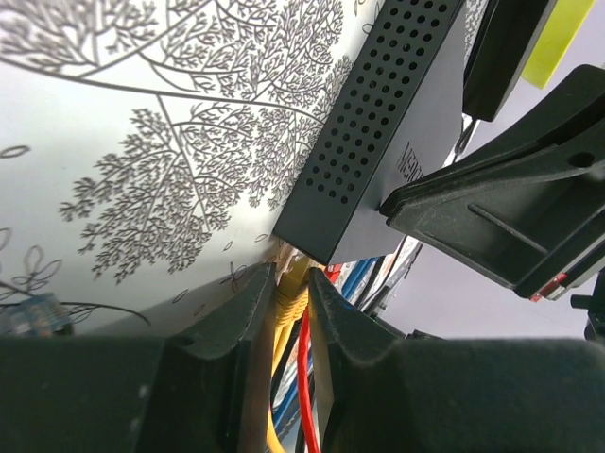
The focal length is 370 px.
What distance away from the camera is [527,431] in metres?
0.028

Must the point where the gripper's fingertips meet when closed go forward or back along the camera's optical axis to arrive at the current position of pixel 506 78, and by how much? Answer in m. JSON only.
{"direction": "forward", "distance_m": 0.134}

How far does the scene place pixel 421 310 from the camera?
0.802m

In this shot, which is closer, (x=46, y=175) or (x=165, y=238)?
(x=46, y=175)

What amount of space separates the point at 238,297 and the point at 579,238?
15.4 centimetres

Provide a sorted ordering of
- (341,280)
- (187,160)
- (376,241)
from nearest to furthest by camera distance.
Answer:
1. (187,160)
2. (376,241)
3. (341,280)

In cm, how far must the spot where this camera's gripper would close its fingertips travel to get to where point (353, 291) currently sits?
18.9

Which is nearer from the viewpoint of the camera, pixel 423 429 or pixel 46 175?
pixel 423 429

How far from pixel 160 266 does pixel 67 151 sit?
0.136 ft

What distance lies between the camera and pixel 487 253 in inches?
6.90

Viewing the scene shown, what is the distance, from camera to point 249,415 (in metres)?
0.067

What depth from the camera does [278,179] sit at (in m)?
0.126

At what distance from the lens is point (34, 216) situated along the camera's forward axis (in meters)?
0.061

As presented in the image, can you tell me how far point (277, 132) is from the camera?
0.111 metres

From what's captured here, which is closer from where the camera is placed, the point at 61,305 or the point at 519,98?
the point at 61,305

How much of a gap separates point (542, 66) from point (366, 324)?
49.1 centimetres

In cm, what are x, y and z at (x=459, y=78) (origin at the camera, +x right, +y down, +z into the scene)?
(7.6, -6.9, 16.9)

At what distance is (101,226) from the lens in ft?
0.242

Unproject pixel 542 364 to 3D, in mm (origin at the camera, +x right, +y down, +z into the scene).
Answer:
(21, 12, 31)

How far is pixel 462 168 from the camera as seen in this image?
0.159 meters

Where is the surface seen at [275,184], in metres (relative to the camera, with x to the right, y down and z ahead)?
(-0.007, -0.015, 0.125)

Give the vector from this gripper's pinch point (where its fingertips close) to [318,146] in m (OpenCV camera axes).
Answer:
(0.010, -0.048, -0.015)

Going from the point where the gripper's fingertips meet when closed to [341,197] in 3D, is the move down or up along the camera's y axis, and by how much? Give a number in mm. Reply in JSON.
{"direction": "up", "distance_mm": 29}

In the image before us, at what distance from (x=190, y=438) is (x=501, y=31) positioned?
314 mm

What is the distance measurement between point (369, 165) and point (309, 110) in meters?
0.028

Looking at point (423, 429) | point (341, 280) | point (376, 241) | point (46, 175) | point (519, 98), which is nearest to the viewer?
point (423, 429)

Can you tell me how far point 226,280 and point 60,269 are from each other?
6.3 cm
